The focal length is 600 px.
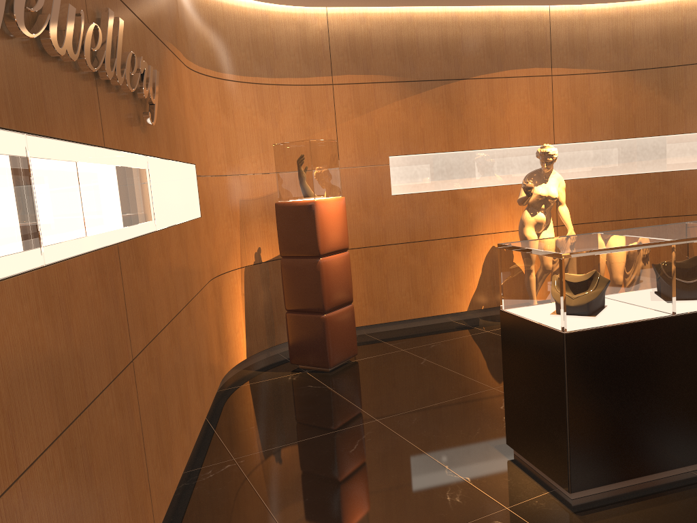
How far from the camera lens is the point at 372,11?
606 cm

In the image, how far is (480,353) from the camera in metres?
5.44

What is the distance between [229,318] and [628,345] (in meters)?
3.33

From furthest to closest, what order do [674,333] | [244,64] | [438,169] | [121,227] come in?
[438,169] → [244,64] → [674,333] → [121,227]

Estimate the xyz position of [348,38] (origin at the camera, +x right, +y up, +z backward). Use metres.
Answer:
(0.00, 2.22, -6.02)

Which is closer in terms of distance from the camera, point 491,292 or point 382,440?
point 382,440

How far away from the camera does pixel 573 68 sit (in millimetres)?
6686

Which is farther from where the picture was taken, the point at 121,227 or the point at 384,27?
the point at 384,27

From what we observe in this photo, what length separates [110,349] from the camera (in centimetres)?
237

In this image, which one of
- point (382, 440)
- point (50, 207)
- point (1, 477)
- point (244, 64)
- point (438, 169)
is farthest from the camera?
point (438, 169)

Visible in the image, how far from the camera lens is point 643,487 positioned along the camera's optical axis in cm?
302

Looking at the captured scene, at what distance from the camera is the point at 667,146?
6821 millimetres

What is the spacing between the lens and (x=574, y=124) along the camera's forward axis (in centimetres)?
677

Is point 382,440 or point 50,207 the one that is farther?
point 382,440

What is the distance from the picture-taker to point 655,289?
292 cm

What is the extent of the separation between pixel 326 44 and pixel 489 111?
189 centimetres

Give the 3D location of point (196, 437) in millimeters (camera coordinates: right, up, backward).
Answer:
(-954, -1103, -3784)

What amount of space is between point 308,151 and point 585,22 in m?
3.77

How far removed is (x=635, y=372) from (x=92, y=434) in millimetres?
2437

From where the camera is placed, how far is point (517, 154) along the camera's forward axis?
21.8 ft

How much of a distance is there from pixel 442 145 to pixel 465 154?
0.28 m

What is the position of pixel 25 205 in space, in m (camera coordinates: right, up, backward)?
(-0.95, 0.16, -1.77)

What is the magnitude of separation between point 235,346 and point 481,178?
3.20 meters
